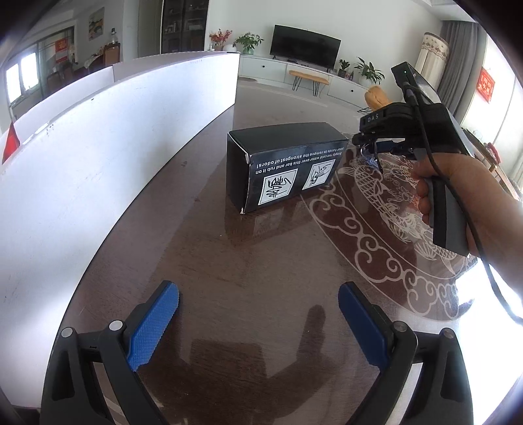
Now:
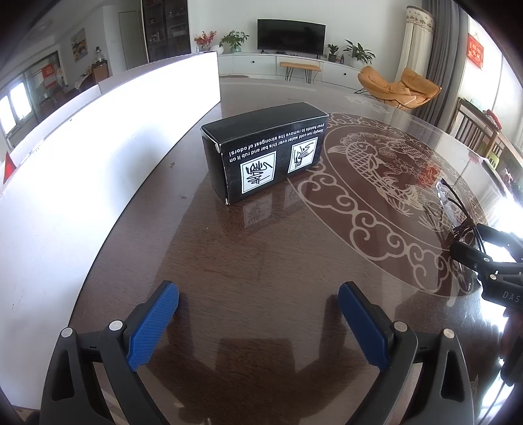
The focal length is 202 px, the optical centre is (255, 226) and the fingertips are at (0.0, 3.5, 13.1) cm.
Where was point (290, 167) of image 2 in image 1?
[305, 184]
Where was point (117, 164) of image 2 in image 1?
[131, 155]
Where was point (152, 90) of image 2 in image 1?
[175, 84]
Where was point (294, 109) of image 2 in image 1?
[318, 129]
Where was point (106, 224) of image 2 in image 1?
[112, 219]
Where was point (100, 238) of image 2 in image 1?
[104, 232]
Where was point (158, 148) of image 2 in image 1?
[172, 144]
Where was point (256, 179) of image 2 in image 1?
[273, 193]
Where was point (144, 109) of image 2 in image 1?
[165, 102]
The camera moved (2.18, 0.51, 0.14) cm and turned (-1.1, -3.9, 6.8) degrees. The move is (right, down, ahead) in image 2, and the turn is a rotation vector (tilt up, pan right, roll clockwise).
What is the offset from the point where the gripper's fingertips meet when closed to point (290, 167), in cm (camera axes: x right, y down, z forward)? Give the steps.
Same point in image 1: (305, 184)
Lens distortion: small
Without the rotation = (305, 184) rotated by (1.1, 3.9, -6.8) degrees = (314, 173)
Parallax in x = 314 − 290 = 24 px
Pixels from centre = 314 − 255 = 59 px
Depth = (focal length × move right − pixels from centre × move ahead) / parallax = (202 × 2.18 − 59 × 0.14) / 24 = (440.36 − 8.26) / 24 = 432.1 / 24 = 18.0 cm
Right of the camera ≈ 3.2 cm
Down from the camera ≈ -5.5 cm
From the fingertips = (right, down, depth) − fingertips = (3.2, -5.5, 18.0) − (0.0, 3.5, 13.1) = (3.2, -9.0, 4.9) cm
Between the fingers? no
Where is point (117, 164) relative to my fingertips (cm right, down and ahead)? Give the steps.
Same point in image 1: (131, 155)
Lens distortion: too large to triangulate
Depth ≈ 14.0 cm
Right of the camera ≈ -12.0 cm
Down from the camera ≈ -5.5 cm
From the fingertips = (right, down, depth) − fingertips = (-12.0, -5.5, 14.0) − (0.0, 3.5, 13.1) = (-12.0, -9.0, 0.9) cm
Between the fingers? no
